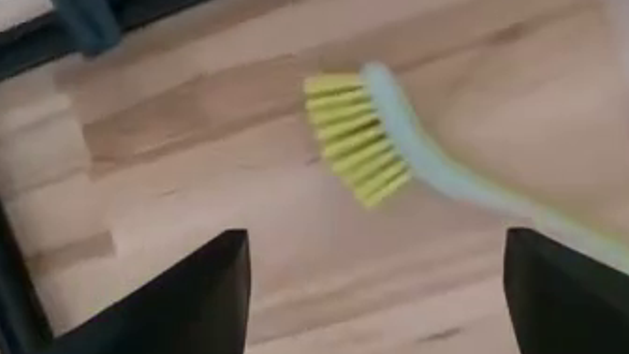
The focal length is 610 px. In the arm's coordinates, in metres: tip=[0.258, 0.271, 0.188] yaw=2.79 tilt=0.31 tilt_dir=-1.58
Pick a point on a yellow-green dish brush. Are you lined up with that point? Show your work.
Yellow-green dish brush: at (382, 152)
Spot straight below the gripper: (390, 177)
Error right in the image ≈ -0.003 m
Error up in the image ≈ 0.012 m
Image right, in the arm's axes = (cos(yaw), sin(yaw)) = (cos(2.79), sin(2.79)) = (-0.939, 0.344)
Image up, in the arm's axes = (-sin(yaw), cos(yaw)) = (-0.344, -0.939)
Move = error right × image right + error up × image up = -0.003 × (-0.939, 0.344) + 0.012 × (-0.344, -0.939) = (-0.001, -0.012) m
Target = tip + move = (0.258, 0.271) + (-0.001, -0.012) = (0.257, 0.259) m
Length of the move = √((-0.001)² + (-0.012)²) = 0.012 m
Lined up (within 0.02 m)? 0.012 < 0.02, so yes
